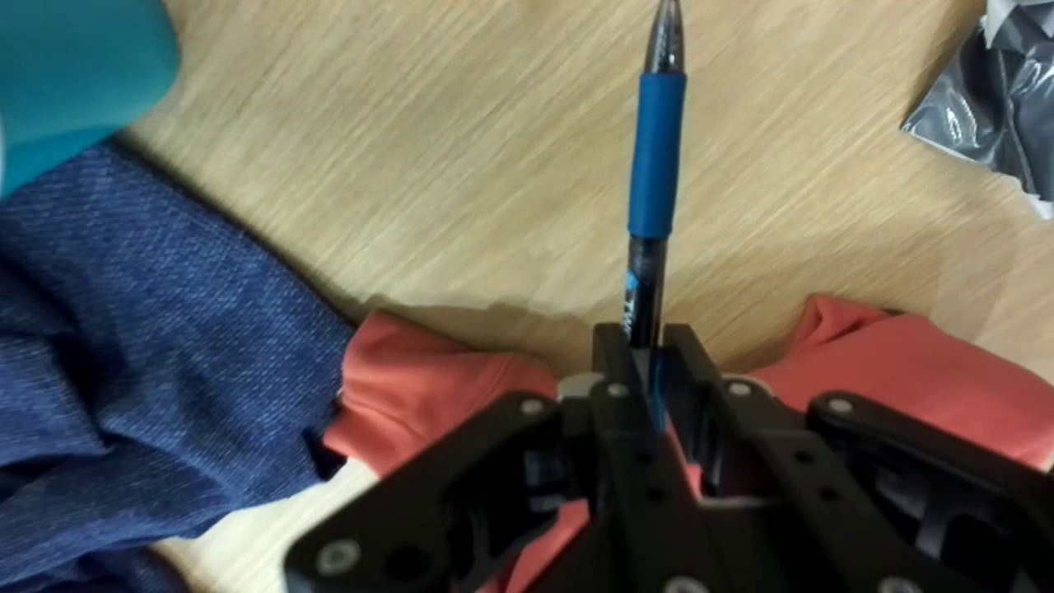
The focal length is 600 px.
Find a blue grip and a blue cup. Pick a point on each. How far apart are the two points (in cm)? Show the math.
Blue grip: pixel (660, 112), depth ~ 14.4 cm
Blue cup: pixel (89, 54), depth ~ 18.9 cm
Offset in the image plane ~ 17.2 cm
Depth offset = 18.9 - 14.4 = 4.5 cm
Straight-line distance = sqrt(offset in the image plane**2 + depth offset**2) = sqrt(17.2**2 + 4.5**2) = 17.8 cm
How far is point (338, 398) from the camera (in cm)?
31.0
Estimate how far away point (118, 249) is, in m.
0.281
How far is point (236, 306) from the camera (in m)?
0.295
